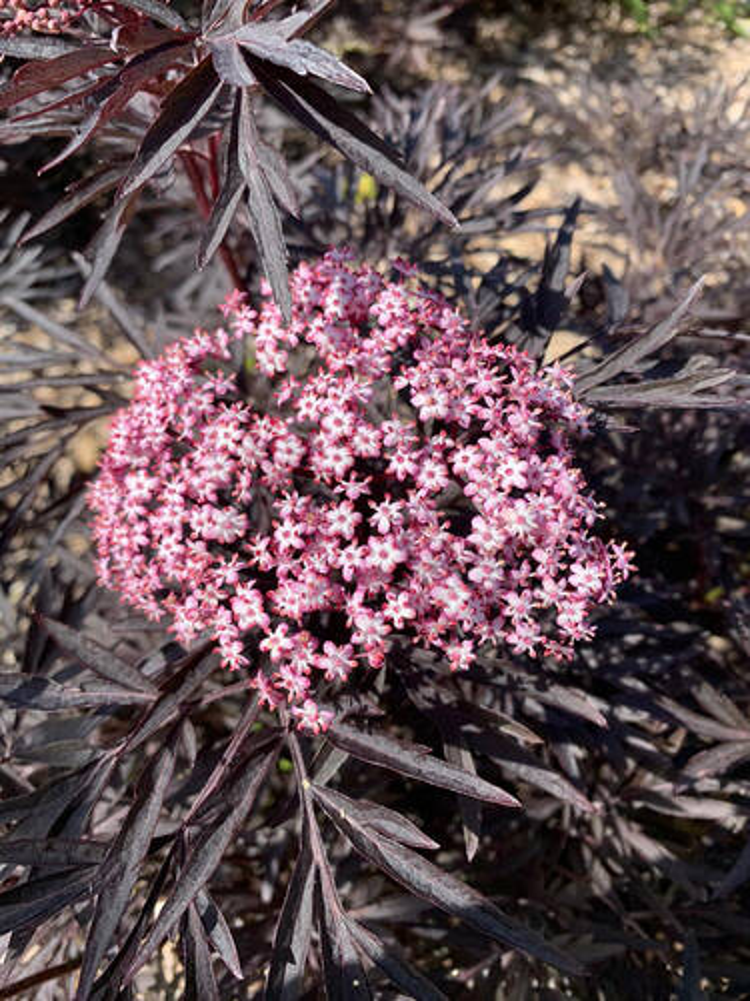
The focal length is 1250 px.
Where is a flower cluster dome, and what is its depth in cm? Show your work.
Pixel: (351, 489)
Opposite edges: (103, 469), (595, 509)
Apparent size = √((595 − 103)² + (509 − 469)²) = 494 px
Actual size ≈ 13.6 cm
Depth = focal length × actual size ÷ apparent size = 1250 × 13.6 ÷ 494 = 34.4 cm
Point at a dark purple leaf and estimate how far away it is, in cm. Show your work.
Pixel: (449, 893)
Opposite edges: (319, 801), (581, 973)
Apparent size = √((581 − 319)² + (973 − 801)²) = 313 px
Actual size ≈ 7.6 cm
Depth = focal length × actual size ÷ apparent size = 1250 × 7.6 ÷ 313 = 30.4 cm
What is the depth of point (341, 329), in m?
0.358
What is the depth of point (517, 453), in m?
0.326
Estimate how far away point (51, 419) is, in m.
0.426
